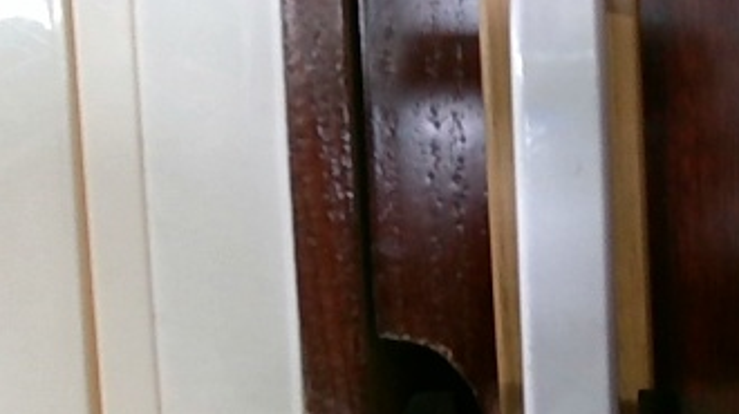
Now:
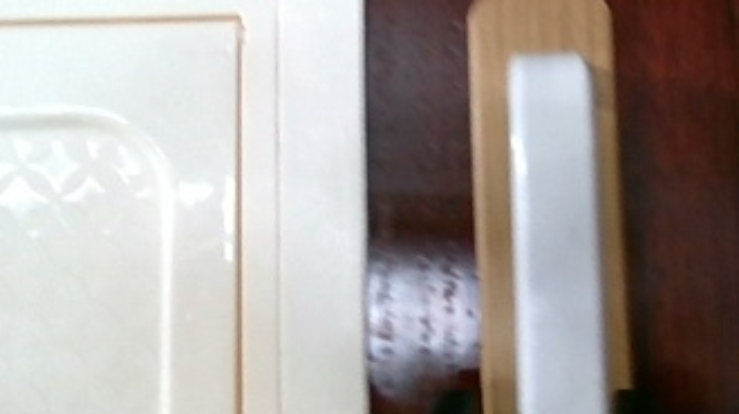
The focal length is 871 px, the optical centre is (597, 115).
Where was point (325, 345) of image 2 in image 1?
[223, 308]
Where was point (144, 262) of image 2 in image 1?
out of view
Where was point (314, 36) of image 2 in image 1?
out of view
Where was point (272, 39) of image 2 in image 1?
out of view
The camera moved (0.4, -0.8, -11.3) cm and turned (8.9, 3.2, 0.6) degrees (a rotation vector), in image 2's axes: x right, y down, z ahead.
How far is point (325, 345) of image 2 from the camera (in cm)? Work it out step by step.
Same point in image 1: (223, 308)
Lens distortion: small
Without the rotation = (223, 308) rotated by (-8.9, -3.2, -0.6) degrees = (146, 468)
Parallax in x = 146 - 325 = -179 px
Pixels from centre = 146 - 597 = -451 px
Depth = (focal length * move right - pixels from centre * move ahead) / parallax = (871 * 0.4 - (-451) * (-11.3)) / (-179) = (348.4 - 5096.3) / (-179) = -4747.9 / (-179) = 26.5 cm
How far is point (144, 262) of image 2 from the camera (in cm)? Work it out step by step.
Same point in image 1: out of view, so can't triangulate
Estimated depth: about 26.6 cm
